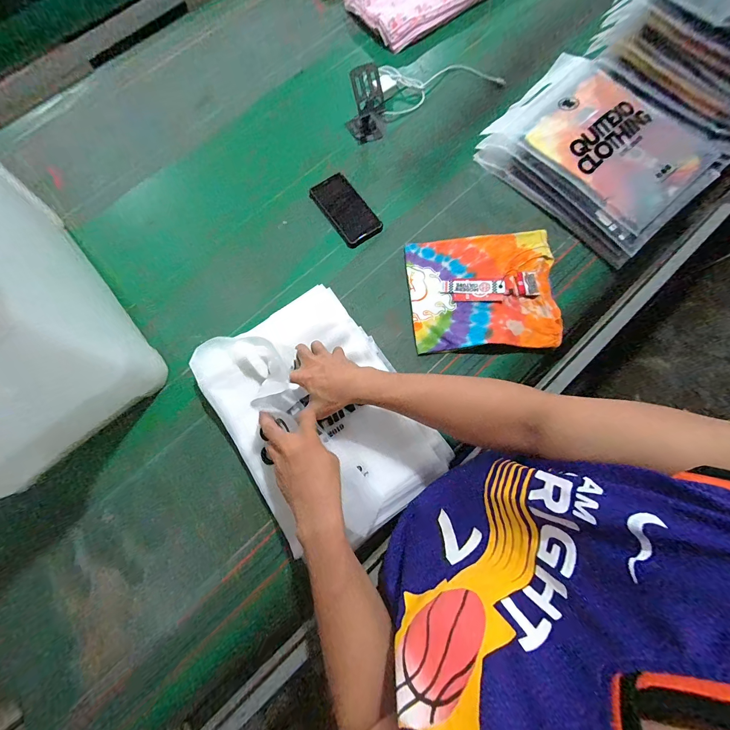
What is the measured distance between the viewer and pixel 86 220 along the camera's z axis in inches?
27.19

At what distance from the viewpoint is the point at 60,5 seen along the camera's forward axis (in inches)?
34.93

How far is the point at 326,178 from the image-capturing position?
26.33 inches

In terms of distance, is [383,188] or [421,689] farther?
[383,188]

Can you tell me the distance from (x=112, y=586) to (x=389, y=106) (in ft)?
3.47

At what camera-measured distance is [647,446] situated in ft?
0.81

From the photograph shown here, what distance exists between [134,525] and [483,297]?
2.334 ft

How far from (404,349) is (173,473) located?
453 millimetres

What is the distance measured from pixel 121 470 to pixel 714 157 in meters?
1.18

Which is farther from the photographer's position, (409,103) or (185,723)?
(409,103)

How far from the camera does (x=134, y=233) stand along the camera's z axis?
67.0 centimetres

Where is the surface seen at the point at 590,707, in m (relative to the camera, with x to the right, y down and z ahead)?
(0.116, 0.176, 0.164)

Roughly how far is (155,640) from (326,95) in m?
1.12

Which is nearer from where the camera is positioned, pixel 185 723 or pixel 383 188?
pixel 185 723

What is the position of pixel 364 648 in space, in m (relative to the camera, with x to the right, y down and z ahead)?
(-0.001, 0.291, 0.327)

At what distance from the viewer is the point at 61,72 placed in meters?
0.82

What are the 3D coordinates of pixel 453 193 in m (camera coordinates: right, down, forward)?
(0.185, -0.357, 0.665)

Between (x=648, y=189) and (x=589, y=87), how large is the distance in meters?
0.24

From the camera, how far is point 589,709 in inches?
6.45

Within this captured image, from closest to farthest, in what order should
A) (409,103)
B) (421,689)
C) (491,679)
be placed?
(491,679), (421,689), (409,103)

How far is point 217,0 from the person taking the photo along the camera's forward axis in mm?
852

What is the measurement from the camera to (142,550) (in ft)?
1.71

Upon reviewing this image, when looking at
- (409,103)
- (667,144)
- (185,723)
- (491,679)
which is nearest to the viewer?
(491,679)
